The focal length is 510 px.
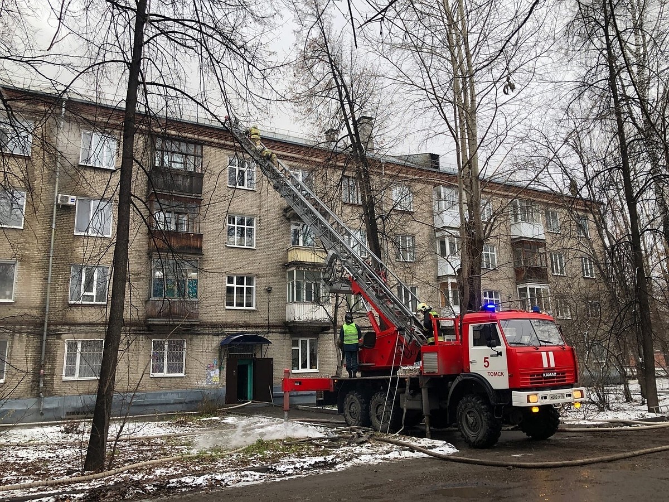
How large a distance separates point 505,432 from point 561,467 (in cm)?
501

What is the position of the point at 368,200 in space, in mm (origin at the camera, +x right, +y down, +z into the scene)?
(1186, -1774, 18094)

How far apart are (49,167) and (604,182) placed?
46.7 feet

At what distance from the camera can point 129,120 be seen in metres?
9.26

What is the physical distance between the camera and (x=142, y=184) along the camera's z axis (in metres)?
23.0

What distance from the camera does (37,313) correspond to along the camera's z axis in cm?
2072

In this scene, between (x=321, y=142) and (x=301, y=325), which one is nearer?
(x=321, y=142)

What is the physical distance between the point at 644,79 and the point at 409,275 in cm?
1717

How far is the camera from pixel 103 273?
22.0 meters

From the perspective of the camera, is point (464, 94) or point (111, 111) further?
point (464, 94)

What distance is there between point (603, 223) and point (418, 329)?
28.4 ft

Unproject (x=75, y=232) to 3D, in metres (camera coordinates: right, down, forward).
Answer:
(-11.09, -0.80, 22.03)

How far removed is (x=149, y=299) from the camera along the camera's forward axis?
21516 millimetres

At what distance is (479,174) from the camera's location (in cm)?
1703

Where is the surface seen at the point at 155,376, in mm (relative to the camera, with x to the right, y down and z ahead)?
(-7878, 5543, 22688)

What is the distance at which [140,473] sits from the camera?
8.01 meters

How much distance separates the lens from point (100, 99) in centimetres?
850

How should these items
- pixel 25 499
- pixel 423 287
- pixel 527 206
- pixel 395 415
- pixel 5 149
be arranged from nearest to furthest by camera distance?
pixel 25 499
pixel 5 149
pixel 395 415
pixel 527 206
pixel 423 287

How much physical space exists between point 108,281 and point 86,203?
47.5 ft

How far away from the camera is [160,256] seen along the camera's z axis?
1002 cm

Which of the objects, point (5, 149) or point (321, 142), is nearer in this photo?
point (5, 149)

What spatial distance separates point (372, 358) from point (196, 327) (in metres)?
12.5

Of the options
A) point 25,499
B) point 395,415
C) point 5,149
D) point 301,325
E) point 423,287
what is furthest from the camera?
point 423,287
